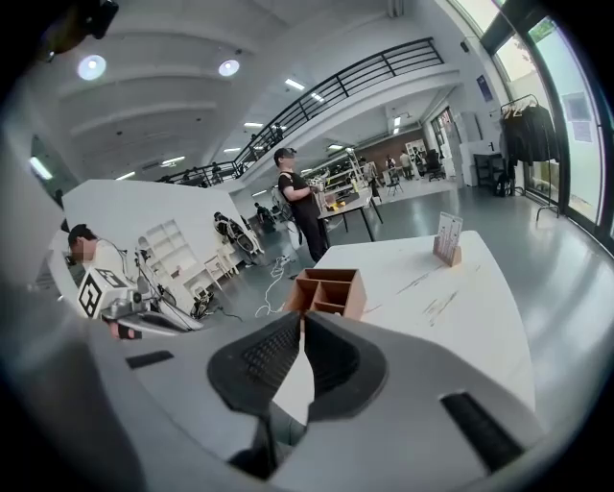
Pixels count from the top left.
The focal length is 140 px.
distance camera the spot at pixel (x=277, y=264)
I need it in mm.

~2938 millimeters

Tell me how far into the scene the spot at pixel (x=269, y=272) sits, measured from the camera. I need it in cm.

~280.7 centimeters

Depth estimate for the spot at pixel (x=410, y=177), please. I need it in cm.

~403.1 centimeters

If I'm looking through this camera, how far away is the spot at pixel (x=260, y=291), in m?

~2.274 meters

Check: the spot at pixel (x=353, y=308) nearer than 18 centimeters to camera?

No

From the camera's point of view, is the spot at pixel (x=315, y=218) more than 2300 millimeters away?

No

